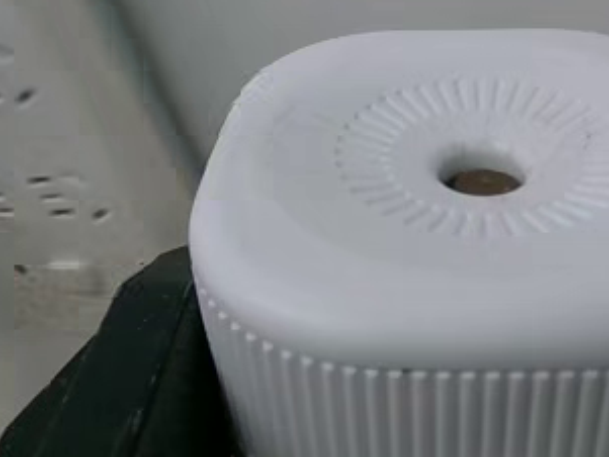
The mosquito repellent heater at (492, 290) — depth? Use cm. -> 6.1
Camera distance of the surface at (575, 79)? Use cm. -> 8.8
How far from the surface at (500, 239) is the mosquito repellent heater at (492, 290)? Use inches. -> 0.3
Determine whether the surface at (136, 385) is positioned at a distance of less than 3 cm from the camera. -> no
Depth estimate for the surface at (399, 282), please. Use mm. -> 63
